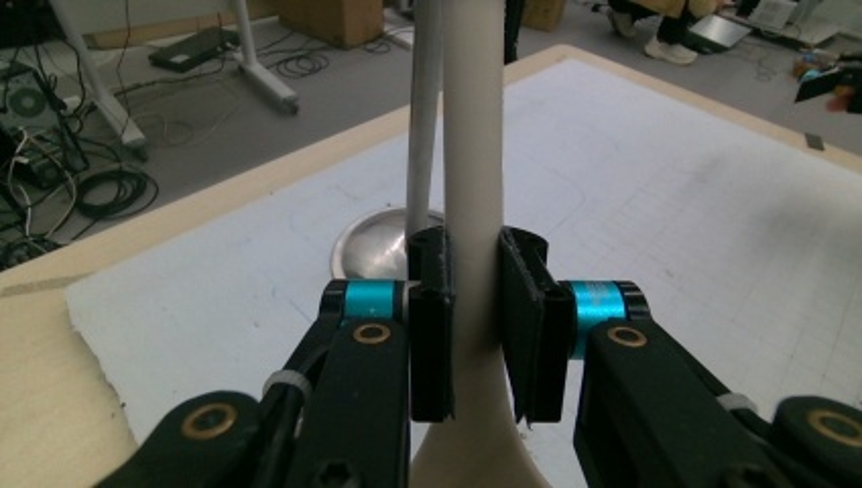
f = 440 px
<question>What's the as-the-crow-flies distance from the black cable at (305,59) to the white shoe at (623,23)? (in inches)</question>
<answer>76.5 inches</answer>
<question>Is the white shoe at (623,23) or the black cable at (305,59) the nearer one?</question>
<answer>The black cable</answer>
